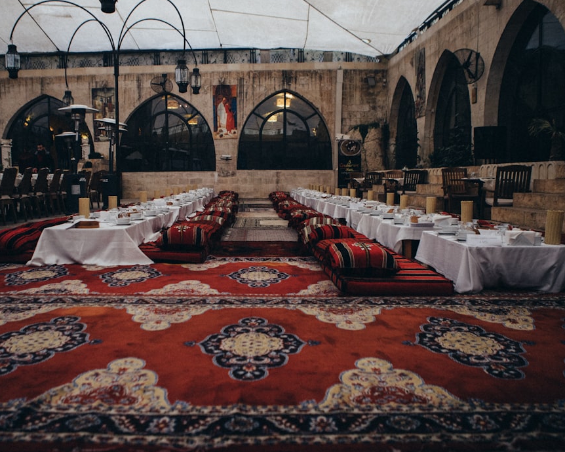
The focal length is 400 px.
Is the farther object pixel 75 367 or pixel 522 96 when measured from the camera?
pixel 522 96

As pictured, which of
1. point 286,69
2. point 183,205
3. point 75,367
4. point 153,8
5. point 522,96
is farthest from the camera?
point 286,69

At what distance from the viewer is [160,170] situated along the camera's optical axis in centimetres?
1599

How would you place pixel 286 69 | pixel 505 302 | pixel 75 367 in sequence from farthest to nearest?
pixel 286 69 > pixel 505 302 > pixel 75 367

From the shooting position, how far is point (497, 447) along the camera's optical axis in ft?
4.20

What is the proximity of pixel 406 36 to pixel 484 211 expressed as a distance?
6.97 meters

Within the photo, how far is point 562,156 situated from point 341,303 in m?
5.59

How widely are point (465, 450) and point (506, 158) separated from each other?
9.44 metres

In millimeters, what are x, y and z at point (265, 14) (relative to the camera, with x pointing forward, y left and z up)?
(10946, 458, 5823)

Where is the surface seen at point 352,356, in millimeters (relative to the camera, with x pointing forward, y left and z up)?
(1923, -337, -621)

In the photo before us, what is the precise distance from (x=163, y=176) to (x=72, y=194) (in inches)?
275

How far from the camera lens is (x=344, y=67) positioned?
1549 centimetres

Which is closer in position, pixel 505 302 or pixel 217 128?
pixel 505 302

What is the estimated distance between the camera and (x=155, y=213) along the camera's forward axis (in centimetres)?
507

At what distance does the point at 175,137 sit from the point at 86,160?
3363 millimetres

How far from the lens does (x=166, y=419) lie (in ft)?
4.62

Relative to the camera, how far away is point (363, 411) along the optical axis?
1464 millimetres

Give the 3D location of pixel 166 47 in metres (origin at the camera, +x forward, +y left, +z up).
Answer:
(14.48, 4.20, 6.46)

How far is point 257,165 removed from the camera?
1583 cm

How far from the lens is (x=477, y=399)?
1.53m

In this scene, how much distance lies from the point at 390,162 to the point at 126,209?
39.2 ft

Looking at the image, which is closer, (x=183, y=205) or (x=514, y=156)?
(x=183, y=205)

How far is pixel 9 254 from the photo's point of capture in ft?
13.3
